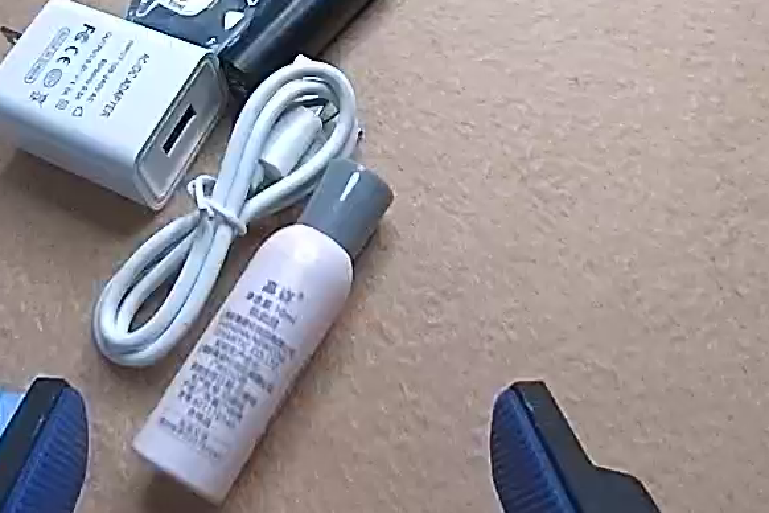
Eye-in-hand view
Question: If the black cylinder located at x=299, y=20 shifted slightly left in the frame, would the horizontal distance between the black cylinder located at x=299, y=20 and the white charger shrink?
Answer: yes

Question: Tap the black cylinder located at x=299, y=20 on its right side, camera view. Does the black cylinder located at x=299, y=20 end up farther or closer, relative to the white charger?
Answer: closer

Question: Cropping in from just one edge, from which edge, top or bottom, would the black cylinder located at x=299, y=20 survive longer than the white charger?
Answer: bottom

